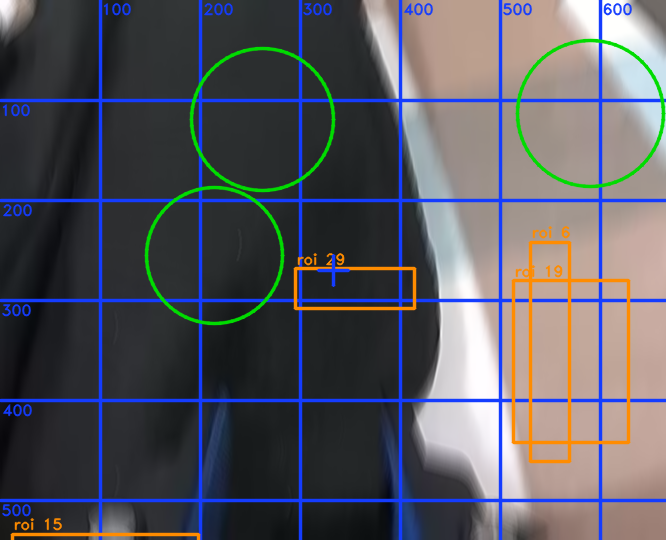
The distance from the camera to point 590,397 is 0.127 meters.
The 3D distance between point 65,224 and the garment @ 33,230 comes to 0.012 meters.
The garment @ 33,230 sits 0.192 meters from the camera.
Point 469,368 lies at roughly 0.140 meters from the camera.
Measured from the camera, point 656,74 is 0.167 meters away.
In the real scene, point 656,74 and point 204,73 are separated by 0.161 meters, point to point.
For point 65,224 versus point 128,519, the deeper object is point 65,224.
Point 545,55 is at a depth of 0.186 meters.
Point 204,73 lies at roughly 0.213 meters from the camera.
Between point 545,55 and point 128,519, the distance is 0.185 meters.
